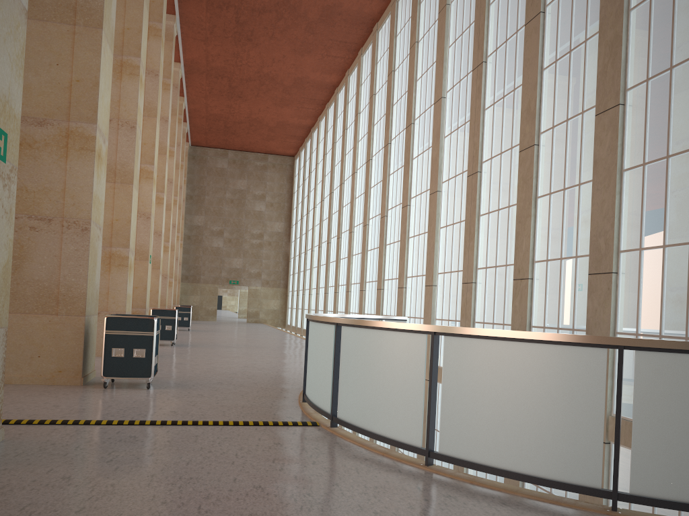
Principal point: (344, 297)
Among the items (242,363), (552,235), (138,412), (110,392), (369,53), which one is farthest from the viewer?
(369,53)

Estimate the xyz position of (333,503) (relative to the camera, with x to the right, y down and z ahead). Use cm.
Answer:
(-11, 203, 584)

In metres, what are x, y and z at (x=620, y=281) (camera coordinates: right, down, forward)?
(5.66, -0.33, 12.23)

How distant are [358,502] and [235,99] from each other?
43.4 meters

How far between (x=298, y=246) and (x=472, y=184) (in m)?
38.0

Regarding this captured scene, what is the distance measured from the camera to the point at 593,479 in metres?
6.11

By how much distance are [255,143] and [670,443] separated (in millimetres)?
55008

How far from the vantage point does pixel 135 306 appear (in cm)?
2544

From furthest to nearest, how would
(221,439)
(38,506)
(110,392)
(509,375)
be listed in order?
1. (110,392)
2. (221,439)
3. (509,375)
4. (38,506)

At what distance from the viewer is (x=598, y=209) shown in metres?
12.8

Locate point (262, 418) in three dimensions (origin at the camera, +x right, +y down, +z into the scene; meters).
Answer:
(-1.38, 2.05, 9.98)

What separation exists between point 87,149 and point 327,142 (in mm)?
33265

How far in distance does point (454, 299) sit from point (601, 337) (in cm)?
1431

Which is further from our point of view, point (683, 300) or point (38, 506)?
point (683, 300)

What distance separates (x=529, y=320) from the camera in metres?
15.4

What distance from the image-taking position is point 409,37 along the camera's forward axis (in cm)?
2674

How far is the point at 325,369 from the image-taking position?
32.6ft

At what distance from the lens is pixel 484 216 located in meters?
18.5

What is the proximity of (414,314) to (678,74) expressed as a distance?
47.3 feet

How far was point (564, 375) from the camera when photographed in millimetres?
6301

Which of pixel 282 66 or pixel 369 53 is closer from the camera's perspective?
pixel 369 53

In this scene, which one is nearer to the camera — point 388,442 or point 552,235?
point 388,442

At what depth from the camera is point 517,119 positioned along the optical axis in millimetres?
16781
